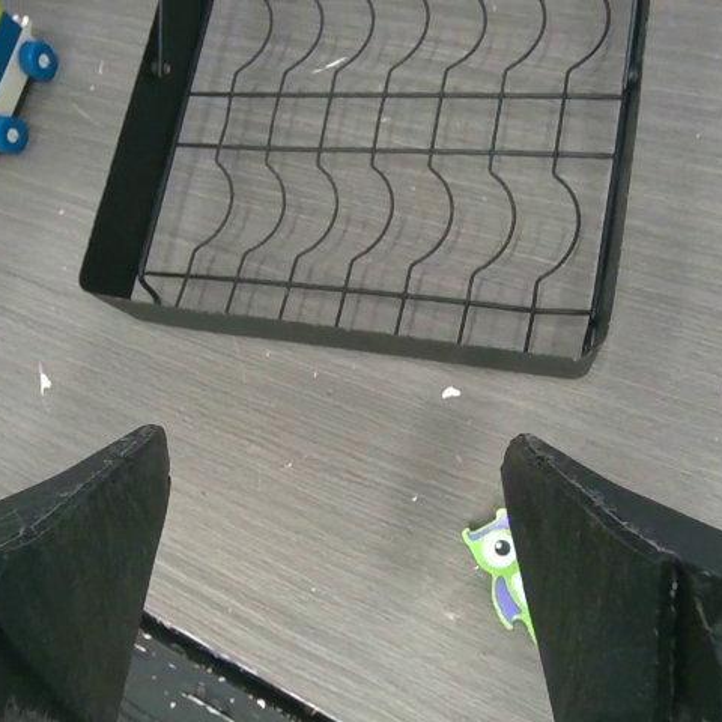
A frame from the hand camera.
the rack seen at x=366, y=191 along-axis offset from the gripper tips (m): 0.257
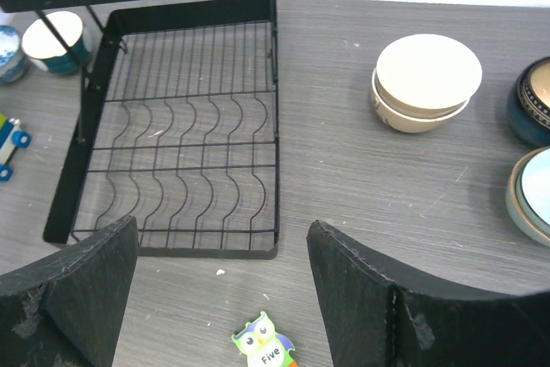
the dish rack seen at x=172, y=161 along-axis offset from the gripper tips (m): 0.258
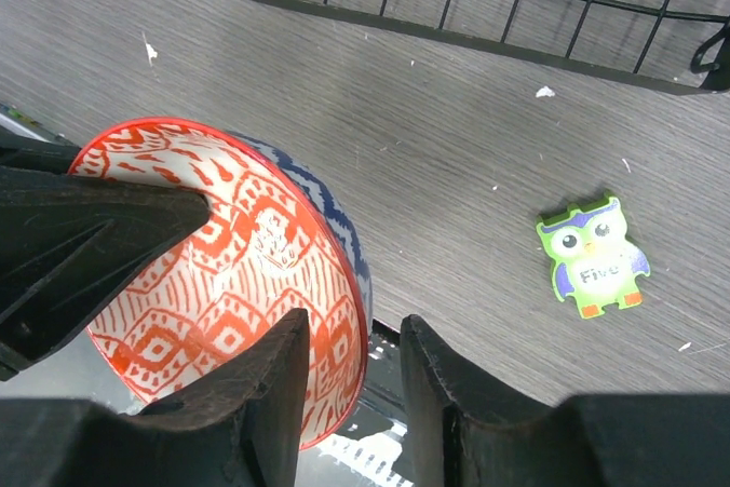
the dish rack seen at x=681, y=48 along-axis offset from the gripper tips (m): 0.169
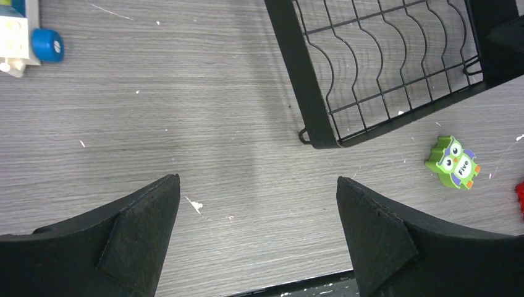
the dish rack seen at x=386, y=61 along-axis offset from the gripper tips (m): 0.223
